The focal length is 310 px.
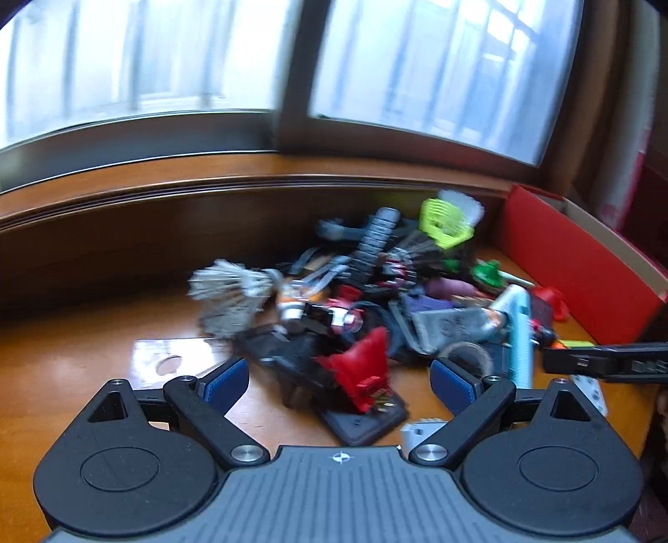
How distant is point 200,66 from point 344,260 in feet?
1.23

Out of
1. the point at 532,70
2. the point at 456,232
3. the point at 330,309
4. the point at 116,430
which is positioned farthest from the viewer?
the point at 532,70

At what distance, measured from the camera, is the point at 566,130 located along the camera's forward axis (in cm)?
60.0

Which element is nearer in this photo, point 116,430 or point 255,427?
point 116,430

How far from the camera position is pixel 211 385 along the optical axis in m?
0.10

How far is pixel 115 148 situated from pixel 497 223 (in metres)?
0.60

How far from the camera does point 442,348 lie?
25.5 centimetres

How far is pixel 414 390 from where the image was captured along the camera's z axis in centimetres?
24.0

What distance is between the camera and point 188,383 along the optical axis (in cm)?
9.2

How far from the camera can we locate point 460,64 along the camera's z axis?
546mm

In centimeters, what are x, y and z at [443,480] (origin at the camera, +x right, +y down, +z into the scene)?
(2.0, 3.8, 5.0)

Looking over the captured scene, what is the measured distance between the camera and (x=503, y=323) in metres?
0.28

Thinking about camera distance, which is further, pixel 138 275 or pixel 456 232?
pixel 456 232

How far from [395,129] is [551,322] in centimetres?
35.6

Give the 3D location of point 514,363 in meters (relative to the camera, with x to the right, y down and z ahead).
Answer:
(0.157, 0.070, 0.248)

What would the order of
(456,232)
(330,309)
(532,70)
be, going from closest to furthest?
1. (330,309)
2. (456,232)
3. (532,70)

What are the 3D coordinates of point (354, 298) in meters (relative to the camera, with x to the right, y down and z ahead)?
(0.012, 0.010, 0.284)

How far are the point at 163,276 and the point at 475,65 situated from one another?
0.77m

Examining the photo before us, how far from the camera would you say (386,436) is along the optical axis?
0.20 m

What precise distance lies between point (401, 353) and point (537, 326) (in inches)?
7.19

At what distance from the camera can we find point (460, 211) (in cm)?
36.3

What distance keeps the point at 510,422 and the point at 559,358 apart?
0.14 m

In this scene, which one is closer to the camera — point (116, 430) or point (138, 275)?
point (116, 430)
